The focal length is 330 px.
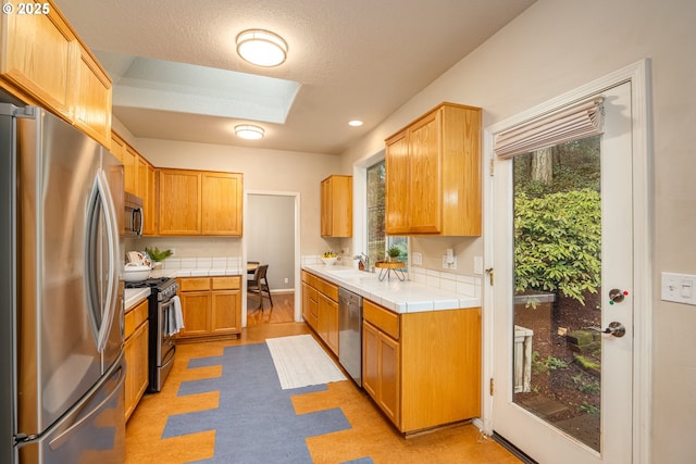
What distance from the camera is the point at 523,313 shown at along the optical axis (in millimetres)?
2059

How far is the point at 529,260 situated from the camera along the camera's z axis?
2020mm

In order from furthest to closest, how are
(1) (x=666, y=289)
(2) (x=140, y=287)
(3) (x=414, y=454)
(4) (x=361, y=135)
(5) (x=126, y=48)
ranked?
1. (4) (x=361, y=135)
2. (2) (x=140, y=287)
3. (5) (x=126, y=48)
4. (3) (x=414, y=454)
5. (1) (x=666, y=289)

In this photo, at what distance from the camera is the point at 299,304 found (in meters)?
5.29

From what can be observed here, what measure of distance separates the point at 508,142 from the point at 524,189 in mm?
310

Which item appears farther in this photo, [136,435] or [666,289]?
[136,435]

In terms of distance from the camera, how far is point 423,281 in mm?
3061

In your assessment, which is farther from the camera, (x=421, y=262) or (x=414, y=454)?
(x=421, y=262)

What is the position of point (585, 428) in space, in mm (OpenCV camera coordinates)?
(1208, 1001, 1668)

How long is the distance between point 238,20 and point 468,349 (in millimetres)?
2676

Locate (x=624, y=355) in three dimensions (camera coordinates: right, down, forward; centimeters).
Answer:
(125, 56, 148)

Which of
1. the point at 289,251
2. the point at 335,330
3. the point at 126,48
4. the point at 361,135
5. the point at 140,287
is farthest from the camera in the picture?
the point at 289,251

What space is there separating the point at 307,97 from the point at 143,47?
139 centimetres

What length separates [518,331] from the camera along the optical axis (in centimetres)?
209

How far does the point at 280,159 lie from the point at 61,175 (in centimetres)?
410

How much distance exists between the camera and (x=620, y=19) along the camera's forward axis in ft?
4.96

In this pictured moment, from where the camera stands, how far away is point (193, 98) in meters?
3.62

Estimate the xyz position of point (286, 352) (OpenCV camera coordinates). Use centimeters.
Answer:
(-72, 141, 382)

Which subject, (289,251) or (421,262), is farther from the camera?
(289,251)

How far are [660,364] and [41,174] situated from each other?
2.47 m

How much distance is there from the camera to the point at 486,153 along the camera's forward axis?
90.5 inches

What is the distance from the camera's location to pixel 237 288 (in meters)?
4.37

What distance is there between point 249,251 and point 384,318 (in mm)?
5911
